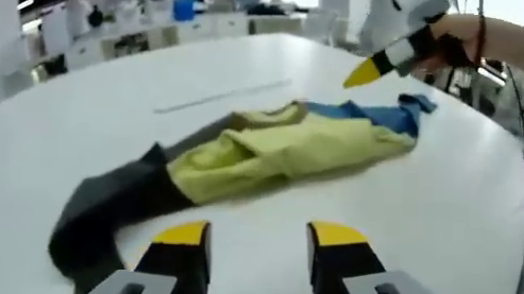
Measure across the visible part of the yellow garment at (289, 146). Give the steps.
Actual span ≈ 6.1 cm
Opposite edges: (284, 125), (297, 178)
Span in pixels = √((297 - 284)² + (178 - 125)²) = 55 px
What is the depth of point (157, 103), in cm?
40.5
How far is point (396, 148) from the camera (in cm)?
28.3
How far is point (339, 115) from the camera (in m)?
0.370
